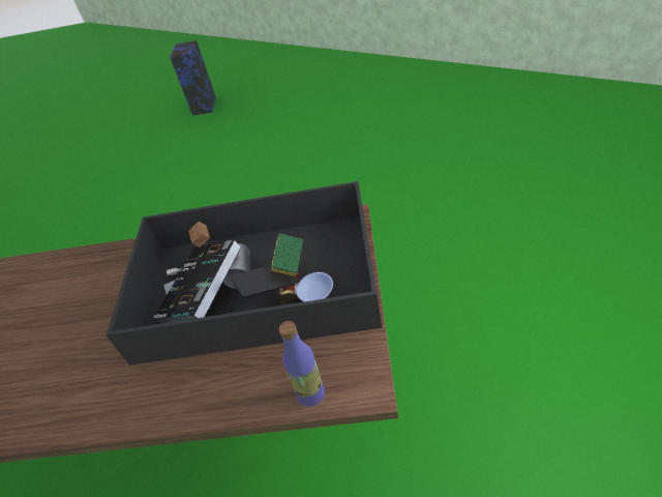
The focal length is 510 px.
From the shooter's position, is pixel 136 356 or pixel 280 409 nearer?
pixel 280 409

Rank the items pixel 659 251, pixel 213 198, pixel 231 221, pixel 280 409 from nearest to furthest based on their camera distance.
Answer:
1. pixel 280 409
2. pixel 231 221
3. pixel 659 251
4. pixel 213 198

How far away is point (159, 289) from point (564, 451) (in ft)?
4.12

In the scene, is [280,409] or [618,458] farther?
[618,458]

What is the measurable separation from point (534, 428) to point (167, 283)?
1.18 metres

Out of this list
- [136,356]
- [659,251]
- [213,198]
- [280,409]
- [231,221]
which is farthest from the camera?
[213,198]

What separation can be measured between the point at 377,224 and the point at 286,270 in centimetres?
117.6

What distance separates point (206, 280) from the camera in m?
1.24

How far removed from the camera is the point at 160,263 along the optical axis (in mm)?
1446

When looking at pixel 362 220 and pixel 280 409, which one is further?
pixel 362 220

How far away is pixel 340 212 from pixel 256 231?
9.77 inches

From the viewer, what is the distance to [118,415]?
1.12m

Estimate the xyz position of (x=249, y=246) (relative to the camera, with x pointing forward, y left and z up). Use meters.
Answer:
(1.436, 0.227, 0.004)

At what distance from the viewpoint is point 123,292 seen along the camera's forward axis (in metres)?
1.22

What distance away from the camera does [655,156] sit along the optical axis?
93.57 inches

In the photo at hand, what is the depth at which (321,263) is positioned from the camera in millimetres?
1346

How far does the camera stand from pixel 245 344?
46.60 inches

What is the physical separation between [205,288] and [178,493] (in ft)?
2.62

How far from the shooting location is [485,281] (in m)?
2.02

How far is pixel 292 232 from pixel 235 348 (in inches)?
15.55

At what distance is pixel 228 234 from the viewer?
4.817ft

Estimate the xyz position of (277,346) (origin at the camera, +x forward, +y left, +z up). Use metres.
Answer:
(1.183, 0.122, -0.225)

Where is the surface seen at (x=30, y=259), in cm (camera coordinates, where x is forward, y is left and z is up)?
(155.7, 90.9, -3.3)
